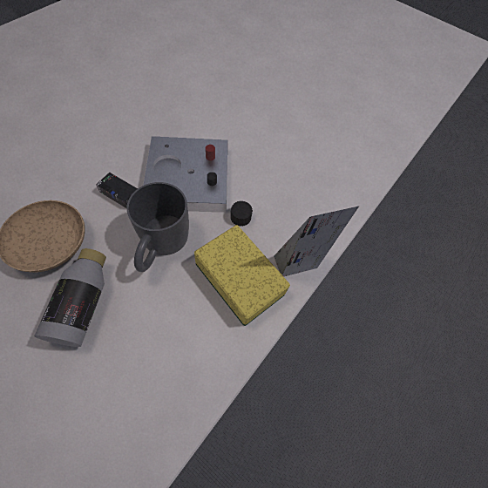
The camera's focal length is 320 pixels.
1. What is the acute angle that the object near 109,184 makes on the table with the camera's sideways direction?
about 32 degrees
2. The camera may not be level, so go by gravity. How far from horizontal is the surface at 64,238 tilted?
about 0 degrees
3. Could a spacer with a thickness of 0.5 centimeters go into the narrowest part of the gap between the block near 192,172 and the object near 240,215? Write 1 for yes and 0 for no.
1
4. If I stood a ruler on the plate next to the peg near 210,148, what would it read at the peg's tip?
about 1.9 centimeters
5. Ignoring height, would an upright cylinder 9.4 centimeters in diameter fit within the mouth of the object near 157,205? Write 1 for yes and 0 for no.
0
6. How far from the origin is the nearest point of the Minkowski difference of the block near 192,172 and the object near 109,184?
about 0.6 centimeters
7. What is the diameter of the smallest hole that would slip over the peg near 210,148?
about 1.5 centimeters
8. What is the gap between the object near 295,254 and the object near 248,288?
about 1.2 centimeters
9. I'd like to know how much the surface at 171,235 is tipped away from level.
about 89 degrees
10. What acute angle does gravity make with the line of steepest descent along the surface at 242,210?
about 90 degrees
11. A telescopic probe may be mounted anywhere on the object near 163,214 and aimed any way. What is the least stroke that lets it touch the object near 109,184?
about 3.6 centimeters
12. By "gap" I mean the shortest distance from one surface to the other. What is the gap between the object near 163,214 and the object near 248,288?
about 2.6 centimeters
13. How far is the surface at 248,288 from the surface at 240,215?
about 11.5 centimeters
